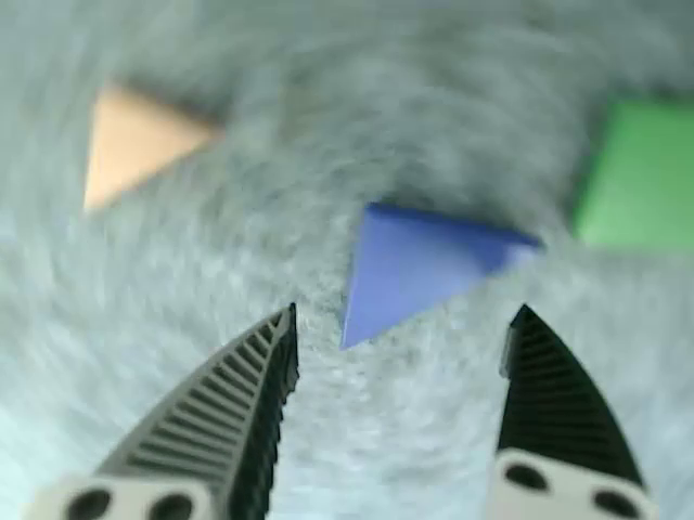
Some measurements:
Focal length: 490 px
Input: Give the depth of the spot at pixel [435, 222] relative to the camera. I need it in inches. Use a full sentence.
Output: The spot at pixel [435, 222] appears at a camera distance of 5.4 in.
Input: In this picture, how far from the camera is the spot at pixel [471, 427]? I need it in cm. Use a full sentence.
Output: Looking through the camera, the spot at pixel [471, 427] is about 17.1 cm away.
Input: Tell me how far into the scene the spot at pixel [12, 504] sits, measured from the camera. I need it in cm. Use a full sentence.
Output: From the viewpoint of this photo, the spot at pixel [12, 504] is 22.5 cm away.
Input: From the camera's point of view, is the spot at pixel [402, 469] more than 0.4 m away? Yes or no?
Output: No.
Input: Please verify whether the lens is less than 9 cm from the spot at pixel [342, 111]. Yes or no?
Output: No.
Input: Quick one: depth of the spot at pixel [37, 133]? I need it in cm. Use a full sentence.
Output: The range from the camera to the spot at pixel [37, 133] is 15.4 cm.
